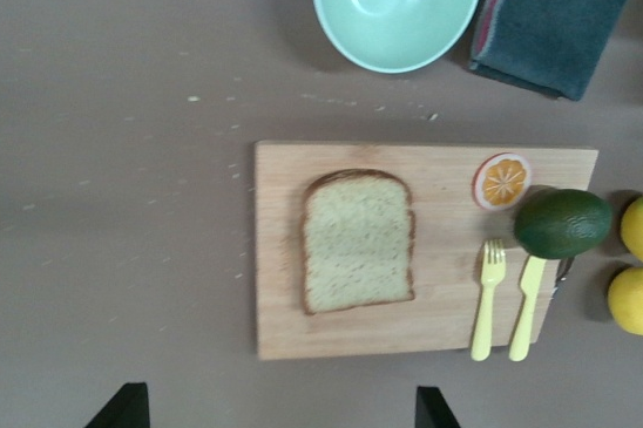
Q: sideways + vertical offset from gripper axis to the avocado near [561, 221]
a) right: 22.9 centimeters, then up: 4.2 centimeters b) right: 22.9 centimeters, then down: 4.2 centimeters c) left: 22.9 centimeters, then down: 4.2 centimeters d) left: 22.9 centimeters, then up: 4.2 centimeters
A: a) right: 22.9 centimeters, then up: 4.2 centimeters
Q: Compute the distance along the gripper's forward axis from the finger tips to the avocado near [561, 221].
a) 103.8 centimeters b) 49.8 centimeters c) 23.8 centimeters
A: c) 23.8 centimeters
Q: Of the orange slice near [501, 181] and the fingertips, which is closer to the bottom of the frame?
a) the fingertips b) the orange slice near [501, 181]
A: a) the fingertips
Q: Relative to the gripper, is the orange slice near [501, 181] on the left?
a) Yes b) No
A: b) No
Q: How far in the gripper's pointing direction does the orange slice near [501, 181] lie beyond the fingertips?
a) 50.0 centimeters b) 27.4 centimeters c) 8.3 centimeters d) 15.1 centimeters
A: b) 27.4 centimeters
